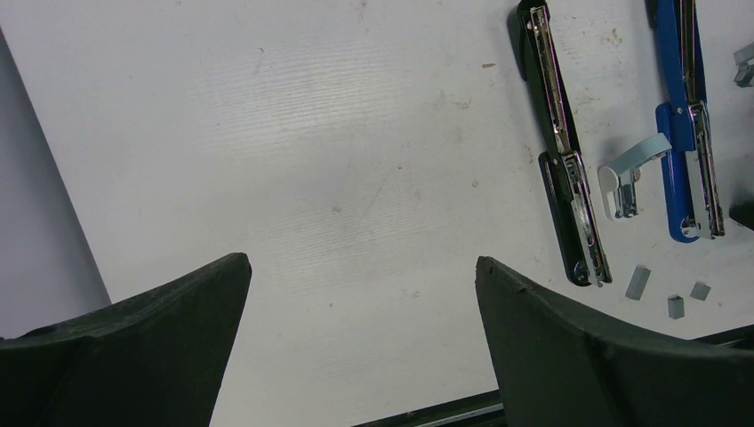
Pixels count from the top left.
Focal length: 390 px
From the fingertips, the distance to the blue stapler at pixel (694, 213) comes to 41.3 centimeters.
